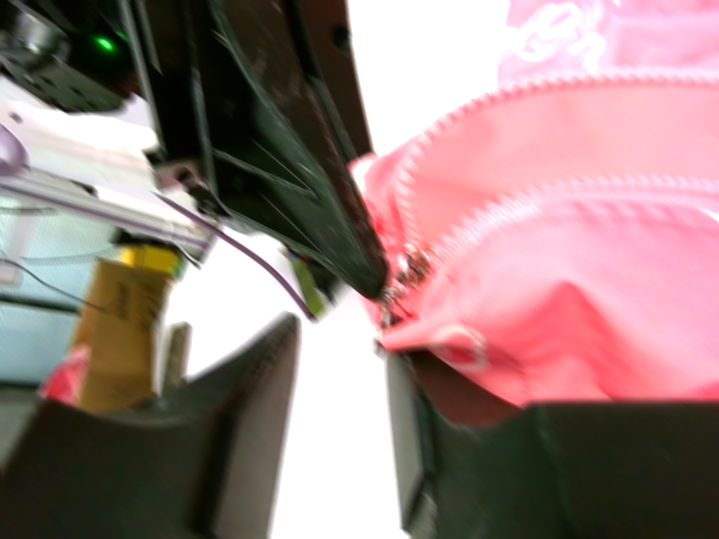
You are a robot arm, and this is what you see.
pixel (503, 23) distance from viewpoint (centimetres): 32.0
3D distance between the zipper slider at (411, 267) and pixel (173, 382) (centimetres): 76.8
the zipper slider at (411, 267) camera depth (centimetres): 12.2
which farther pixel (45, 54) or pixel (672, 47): pixel (45, 54)
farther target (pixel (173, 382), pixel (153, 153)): pixel (173, 382)
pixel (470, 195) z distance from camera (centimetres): 11.7
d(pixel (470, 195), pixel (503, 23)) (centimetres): 27.2
